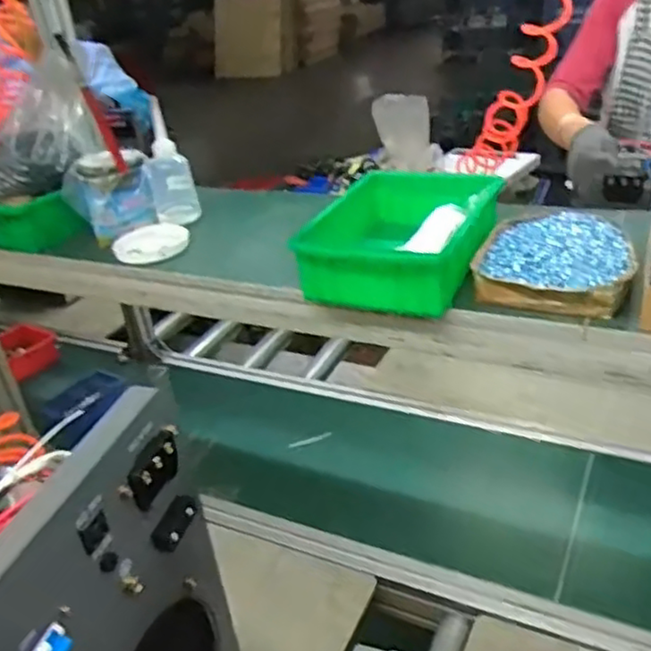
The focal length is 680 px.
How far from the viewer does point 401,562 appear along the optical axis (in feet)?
3.269

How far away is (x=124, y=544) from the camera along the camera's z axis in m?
0.550

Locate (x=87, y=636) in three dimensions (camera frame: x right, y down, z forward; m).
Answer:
(-0.175, 0.229, 0.499)

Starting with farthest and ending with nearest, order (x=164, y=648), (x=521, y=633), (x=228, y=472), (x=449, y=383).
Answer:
1. (x=449, y=383)
2. (x=228, y=472)
3. (x=521, y=633)
4. (x=164, y=648)

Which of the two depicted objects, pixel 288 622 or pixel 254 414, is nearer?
pixel 288 622

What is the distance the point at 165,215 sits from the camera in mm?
986

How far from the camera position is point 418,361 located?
1.297m

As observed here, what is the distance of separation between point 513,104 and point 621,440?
798mm

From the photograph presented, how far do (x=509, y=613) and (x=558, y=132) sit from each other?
921mm

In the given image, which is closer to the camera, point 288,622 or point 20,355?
point 288,622

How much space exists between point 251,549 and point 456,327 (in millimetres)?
421

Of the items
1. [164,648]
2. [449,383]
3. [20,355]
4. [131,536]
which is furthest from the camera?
[20,355]

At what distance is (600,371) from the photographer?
2.175 feet

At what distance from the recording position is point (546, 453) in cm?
119.6

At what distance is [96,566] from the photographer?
0.513 meters

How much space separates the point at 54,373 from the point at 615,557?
3.726 feet

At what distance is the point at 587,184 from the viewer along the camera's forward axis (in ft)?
3.890

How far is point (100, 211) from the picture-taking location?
0.925m

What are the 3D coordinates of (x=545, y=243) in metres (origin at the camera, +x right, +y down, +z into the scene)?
(0.241, -0.089, 0.741)

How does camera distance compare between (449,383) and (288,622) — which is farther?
(449,383)

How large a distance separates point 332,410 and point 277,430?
12.8 cm

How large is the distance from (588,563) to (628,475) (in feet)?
0.630

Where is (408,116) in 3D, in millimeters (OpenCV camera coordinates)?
(254, -641, 2084)
